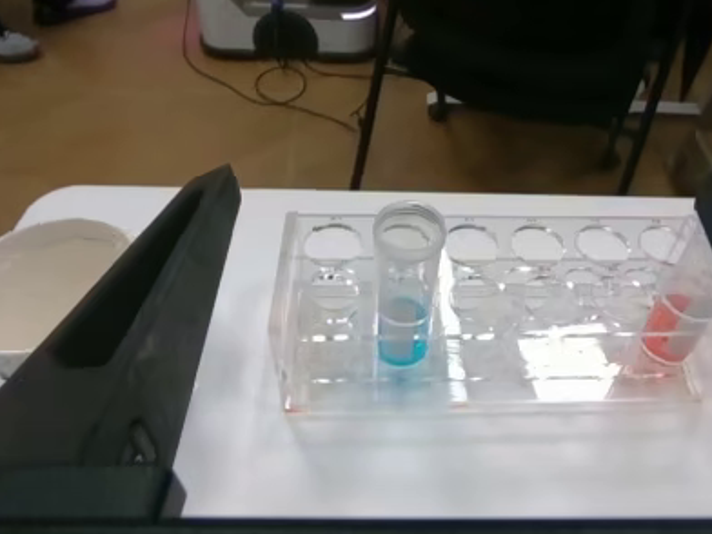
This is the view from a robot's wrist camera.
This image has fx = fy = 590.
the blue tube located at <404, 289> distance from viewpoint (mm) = 259
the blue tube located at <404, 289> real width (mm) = 27
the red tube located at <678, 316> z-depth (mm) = 292
